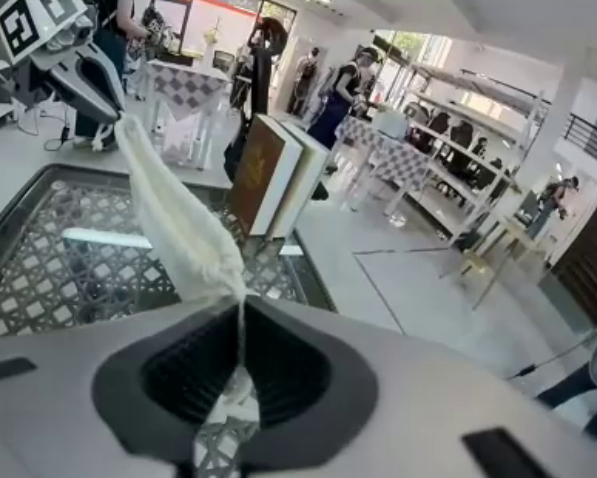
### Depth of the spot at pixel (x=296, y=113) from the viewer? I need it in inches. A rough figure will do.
202

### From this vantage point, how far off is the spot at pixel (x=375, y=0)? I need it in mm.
2927

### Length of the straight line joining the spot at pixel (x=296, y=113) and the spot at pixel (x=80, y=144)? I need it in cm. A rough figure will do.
485

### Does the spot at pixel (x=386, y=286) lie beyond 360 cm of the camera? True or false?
false

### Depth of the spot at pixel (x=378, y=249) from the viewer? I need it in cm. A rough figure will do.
209

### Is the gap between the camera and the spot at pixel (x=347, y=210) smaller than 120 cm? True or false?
false

